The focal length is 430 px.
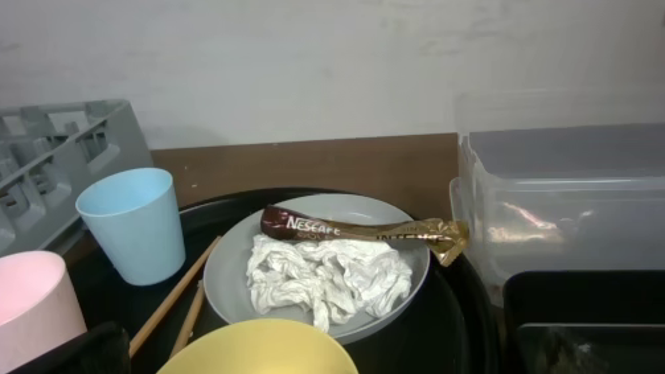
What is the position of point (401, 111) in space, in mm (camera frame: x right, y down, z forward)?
(96, -105, 602)

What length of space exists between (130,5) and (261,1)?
0.179 m

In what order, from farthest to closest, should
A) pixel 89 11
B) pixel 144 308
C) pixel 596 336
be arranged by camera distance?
pixel 89 11
pixel 144 308
pixel 596 336

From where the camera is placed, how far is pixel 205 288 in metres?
0.340

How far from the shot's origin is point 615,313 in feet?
0.974

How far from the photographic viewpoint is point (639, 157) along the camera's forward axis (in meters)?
0.464

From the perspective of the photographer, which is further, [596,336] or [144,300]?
[144,300]

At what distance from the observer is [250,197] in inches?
18.53

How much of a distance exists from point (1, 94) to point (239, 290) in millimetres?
561

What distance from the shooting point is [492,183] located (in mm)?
278

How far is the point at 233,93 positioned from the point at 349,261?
1.185 feet

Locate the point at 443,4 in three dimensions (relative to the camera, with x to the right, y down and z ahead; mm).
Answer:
(136, -224, 526)

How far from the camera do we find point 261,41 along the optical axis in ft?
1.881

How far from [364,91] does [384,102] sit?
0.103 ft

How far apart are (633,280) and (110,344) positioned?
32.2 cm

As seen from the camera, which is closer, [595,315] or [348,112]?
[595,315]

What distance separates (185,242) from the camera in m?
0.429

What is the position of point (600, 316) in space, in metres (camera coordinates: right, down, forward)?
(0.188, 0.091, 0.299)

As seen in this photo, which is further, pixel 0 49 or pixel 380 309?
pixel 0 49

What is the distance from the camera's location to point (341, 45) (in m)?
0.565

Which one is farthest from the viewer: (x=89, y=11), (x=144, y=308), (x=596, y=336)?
(x=89, y=11)

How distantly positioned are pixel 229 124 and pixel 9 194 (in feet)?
0.971

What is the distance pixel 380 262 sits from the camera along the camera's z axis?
351 millimetres
